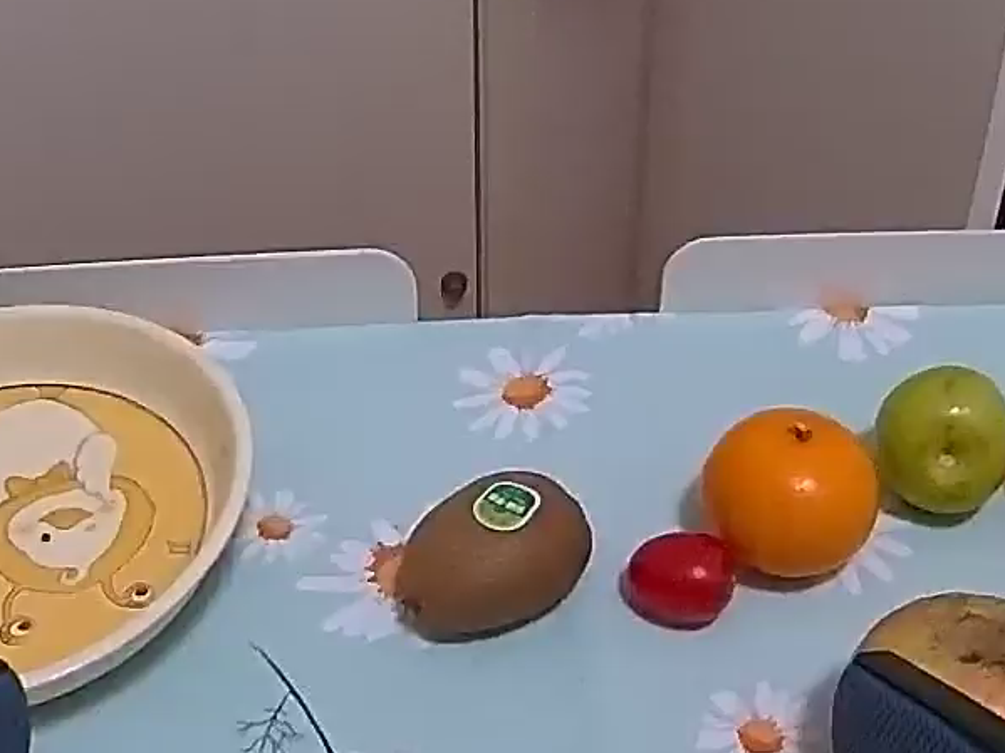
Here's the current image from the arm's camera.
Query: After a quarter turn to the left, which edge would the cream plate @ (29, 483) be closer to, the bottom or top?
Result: bottom
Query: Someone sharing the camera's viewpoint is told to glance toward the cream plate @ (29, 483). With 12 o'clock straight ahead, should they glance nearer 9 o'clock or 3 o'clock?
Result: 9 o'clock
